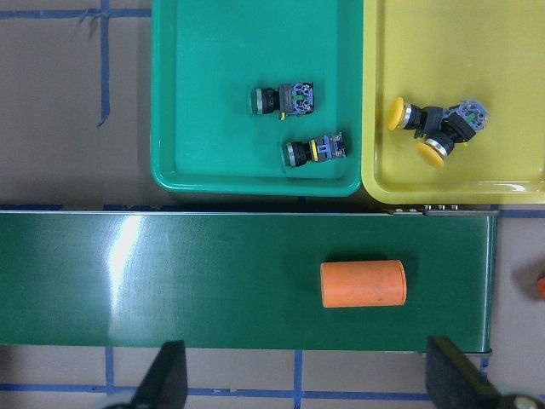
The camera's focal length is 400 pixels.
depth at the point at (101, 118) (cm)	48.9
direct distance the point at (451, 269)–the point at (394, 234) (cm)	7.2
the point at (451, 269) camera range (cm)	42.5
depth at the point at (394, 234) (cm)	42.4
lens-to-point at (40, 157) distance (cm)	49.5
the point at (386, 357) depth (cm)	50.6
